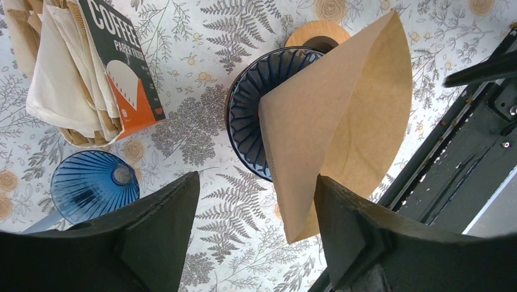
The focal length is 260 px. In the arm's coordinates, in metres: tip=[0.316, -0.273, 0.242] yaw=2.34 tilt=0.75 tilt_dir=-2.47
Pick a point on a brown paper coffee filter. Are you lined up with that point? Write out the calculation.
Brown paper coffee filter: at (335, 112)
Where the gripper would land, going straight down: (252, 169)
Gap right in the picture ≈ 0.039 m
Gap up in the picture ≈ 0.039 m
Picture right, in the arm's axes = (cos(yaw), sin(yaw)) = (cos(2.34), sin(2.34)) = (-0.696, 0.718)
Picture up, in the arm's axes = (-sin(yaw), cos(yaw)) = (-0.718, -0.696)
Move = gap right · picture right + gap up · picture up = 0.039 · (-0.696, 0.718) + 0.039 · (-0.718, -0.696) = (-0.055, 0.001) m
Target = tip + move = (0.316, -0.273) + (-0.055, 0.001) = (0.261, -0.272) m
Length of the move = √((-0.055)² + 0.001²) = 0.055 m
Lined up (within 0.02 m)? 0.055 ≥ 0.02, so no
